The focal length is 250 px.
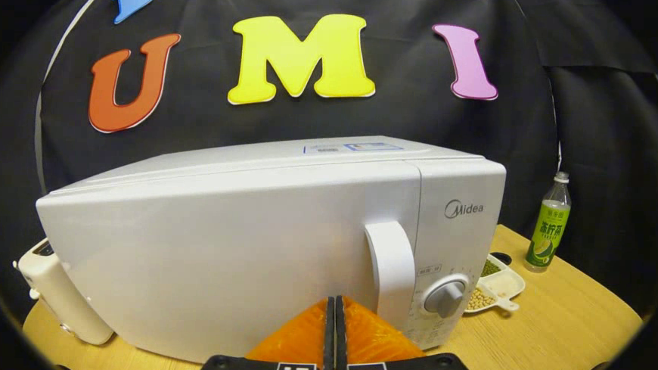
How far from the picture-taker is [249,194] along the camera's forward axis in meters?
0.116

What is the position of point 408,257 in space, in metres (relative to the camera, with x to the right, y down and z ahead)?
(0.041, 0.042, 0.115)

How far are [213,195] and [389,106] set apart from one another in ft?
1.715

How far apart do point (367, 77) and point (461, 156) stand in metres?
0.460

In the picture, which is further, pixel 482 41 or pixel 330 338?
pixel 482 41

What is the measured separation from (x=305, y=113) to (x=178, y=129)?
0.303 m

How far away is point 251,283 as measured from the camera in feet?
0.424

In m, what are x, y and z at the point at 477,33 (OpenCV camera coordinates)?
(0.445, -0.541, 0.495)

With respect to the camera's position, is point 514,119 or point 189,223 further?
point 514,119

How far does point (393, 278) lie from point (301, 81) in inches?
20.49

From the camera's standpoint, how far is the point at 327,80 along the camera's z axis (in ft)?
1.693

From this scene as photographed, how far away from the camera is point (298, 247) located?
127 millimetres

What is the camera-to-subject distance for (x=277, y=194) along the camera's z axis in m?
0.118

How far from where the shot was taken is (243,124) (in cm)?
50.5

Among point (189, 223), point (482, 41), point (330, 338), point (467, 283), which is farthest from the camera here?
point (482, 41)

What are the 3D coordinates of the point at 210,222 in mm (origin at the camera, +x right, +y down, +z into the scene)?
(-64, 22, 117)

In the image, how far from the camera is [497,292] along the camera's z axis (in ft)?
0.866

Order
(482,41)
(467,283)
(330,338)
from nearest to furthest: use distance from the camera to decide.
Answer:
(330,338) < (467,283) < (482,41)

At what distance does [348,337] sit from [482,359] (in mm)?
232

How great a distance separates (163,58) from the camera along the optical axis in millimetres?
417

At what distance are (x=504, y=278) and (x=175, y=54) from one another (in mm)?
873

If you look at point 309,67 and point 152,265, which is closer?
point 152,265

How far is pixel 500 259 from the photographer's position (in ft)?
1.164
